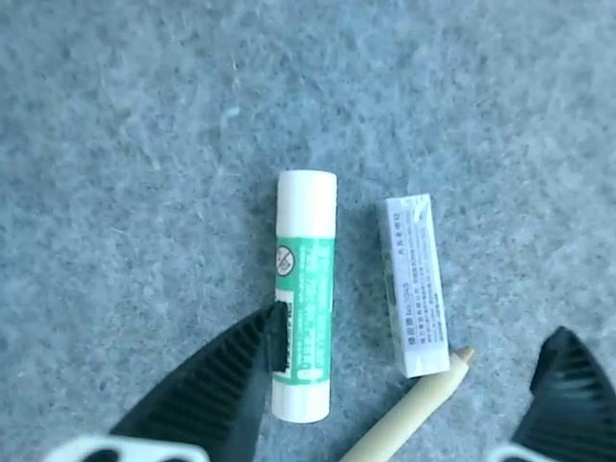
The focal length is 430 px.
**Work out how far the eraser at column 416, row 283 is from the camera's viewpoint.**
It's roughly 0.143 m from the lens.

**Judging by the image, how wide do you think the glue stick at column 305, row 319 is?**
About 0.019 m across.

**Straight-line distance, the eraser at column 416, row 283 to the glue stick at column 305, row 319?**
Best guess: 0.038 m.

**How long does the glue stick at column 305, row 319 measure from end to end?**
I'd put the glue stick at column 305, row 319 at 0.081 m.

